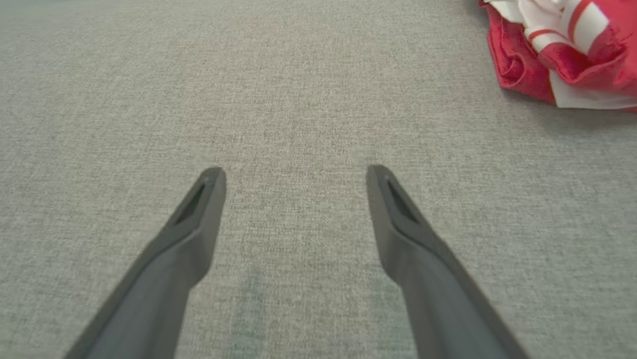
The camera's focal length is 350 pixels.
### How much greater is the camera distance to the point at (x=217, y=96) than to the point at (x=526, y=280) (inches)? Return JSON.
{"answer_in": 2.6}

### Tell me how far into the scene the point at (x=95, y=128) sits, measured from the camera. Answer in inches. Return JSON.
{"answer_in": 7.6}

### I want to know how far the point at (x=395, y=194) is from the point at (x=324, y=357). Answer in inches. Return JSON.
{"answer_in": 2.6}

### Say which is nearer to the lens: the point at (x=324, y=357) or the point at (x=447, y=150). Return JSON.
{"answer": "point at (x=324, y=357)"}

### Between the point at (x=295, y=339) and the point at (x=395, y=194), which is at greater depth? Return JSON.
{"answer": "point at (x=295, y=339)"}

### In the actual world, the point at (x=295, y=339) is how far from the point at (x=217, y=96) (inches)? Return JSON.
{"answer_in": 5.5}

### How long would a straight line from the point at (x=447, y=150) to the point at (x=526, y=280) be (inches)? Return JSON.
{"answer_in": 2.5}

